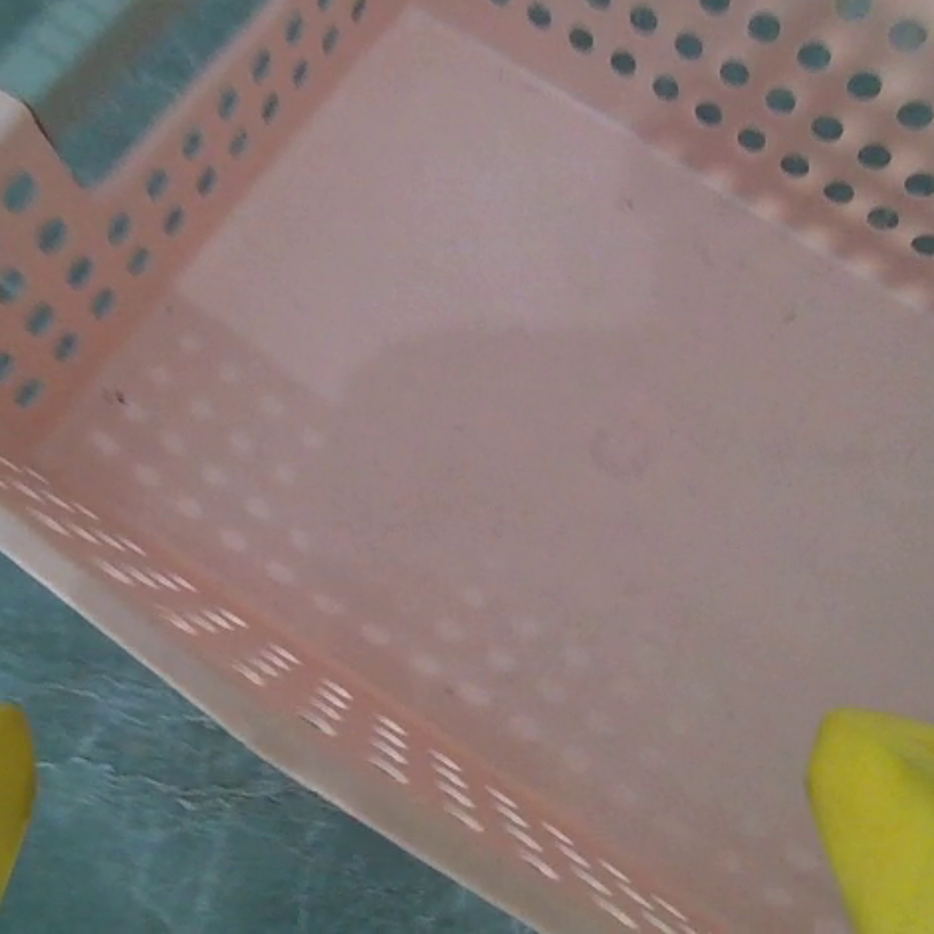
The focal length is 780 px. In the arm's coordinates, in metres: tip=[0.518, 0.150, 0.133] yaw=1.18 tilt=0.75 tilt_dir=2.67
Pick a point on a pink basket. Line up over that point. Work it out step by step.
Pink basket: at (76, 260)
Going straight down, the gripper lands at: (392, 714)
Gap right in the picture ≈ -0.079 m
Gap up in the picture ≈ 0.104 m
Picture right, in the arm's axes = (cos(yaw), sin(yaw)) = (cos(1.18), sin(1.18)) = (0.381, 0.925)
Picture up, in the arm's axes = (-sin(yaw), cos(yaw)) = (-0.925, 0.381)
Move = gap right × picture right + gap up × picture up = -0.079 × (0.381, 0.925) + 0.104 × (-0.925, 0.381) = (-0.126, -0.033) m
Target = tip + move = (0.518, 0.150) + (-0.126, -0.033) = (0.392, 0.117) m
Length of the move = √((-0.126)² + (-0.033)²) = 0.130 m
Lined up before the move (within 0.02 m)? 0.130 ≥ 0.02, so no
